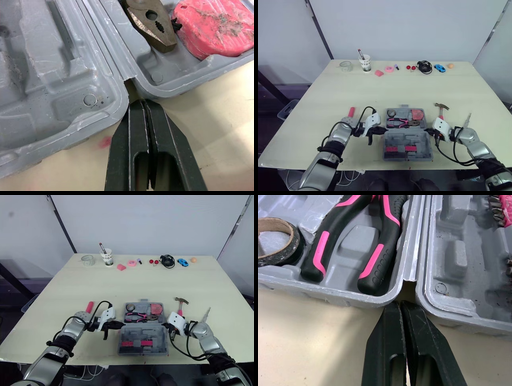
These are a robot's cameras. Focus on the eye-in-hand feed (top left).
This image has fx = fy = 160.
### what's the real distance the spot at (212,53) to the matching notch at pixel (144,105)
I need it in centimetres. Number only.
5.9

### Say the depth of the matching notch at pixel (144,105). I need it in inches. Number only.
3.6

